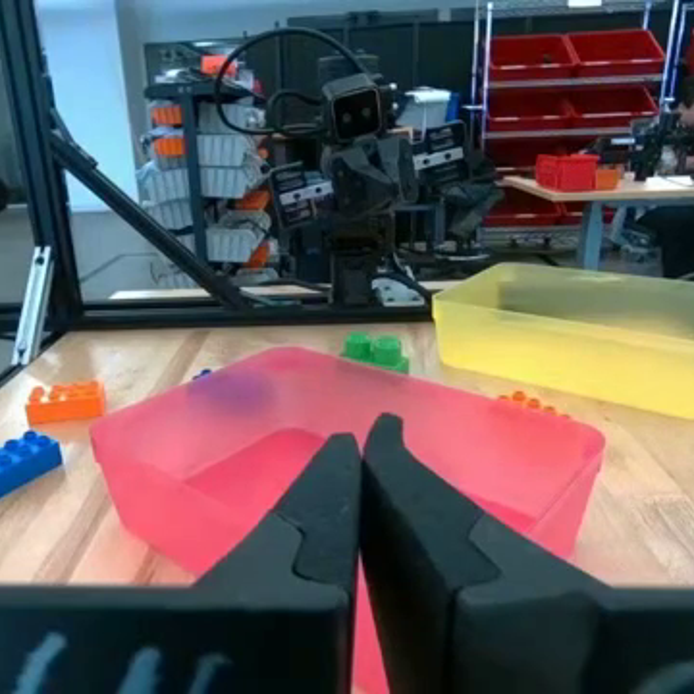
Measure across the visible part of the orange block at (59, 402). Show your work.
Real size ≈ 6.6 cm
Opposite edges: (25, 407), (102, 397)
Size in the image = √((102 − 25)² + (407 − 397)²) = 78 px
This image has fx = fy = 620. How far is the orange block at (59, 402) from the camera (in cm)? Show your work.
Depth = focal length × real size / size in the image = 620 × 6.6 / 78 = 52.5 cm
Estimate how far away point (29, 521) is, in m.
0.406
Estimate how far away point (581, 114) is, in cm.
398.7
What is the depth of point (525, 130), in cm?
404.6
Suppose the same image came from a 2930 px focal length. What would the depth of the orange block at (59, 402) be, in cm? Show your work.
Depth = focal length × real size / size in the image = 2930 × 6.6 / 78 = 247.9 cm
